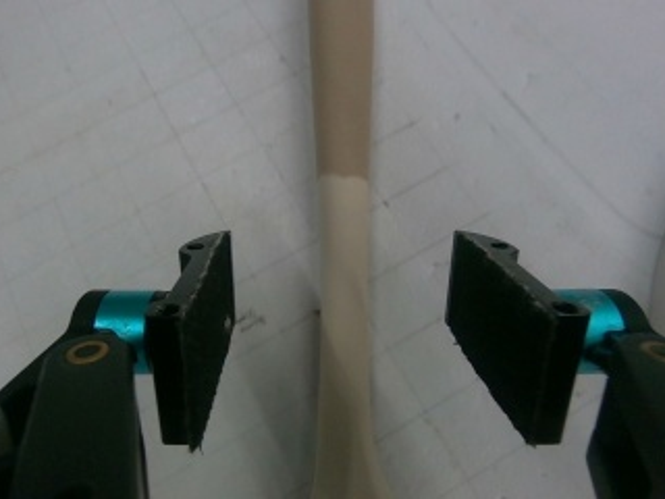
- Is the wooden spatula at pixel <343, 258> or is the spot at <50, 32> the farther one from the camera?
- That's the spot at <50, 32>.
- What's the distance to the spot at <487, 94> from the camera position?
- I'd estimate 15.8 centimeters.
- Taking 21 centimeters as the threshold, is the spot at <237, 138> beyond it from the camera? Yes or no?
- No.
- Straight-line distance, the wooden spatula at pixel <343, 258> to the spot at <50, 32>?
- About 14.8 centimeters, straight-line.
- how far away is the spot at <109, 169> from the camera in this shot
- It's about 15.0 centimeters away.
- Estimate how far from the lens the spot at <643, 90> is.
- Somewhere near 15.8 centimeters.
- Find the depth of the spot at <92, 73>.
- Somewhere near 16.2 centimeters.
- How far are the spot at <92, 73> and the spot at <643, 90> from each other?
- Roughly 19.3 centimeters.
